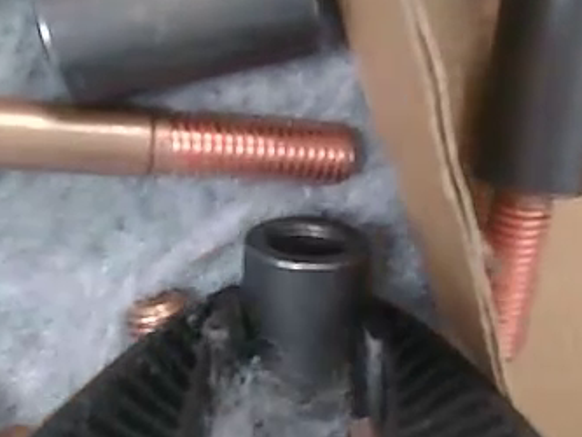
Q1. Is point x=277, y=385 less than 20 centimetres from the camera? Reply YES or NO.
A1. YES.

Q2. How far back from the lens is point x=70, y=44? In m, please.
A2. Roughly 0.109 metres.

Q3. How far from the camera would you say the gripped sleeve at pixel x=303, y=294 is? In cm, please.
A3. Roughly 11.4 centimetres.

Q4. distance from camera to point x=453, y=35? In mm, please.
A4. Roughly 134 millimetres.

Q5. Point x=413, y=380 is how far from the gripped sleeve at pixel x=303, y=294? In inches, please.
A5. Roughly 0.8 inches.

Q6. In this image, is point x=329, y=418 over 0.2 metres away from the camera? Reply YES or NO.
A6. NO.

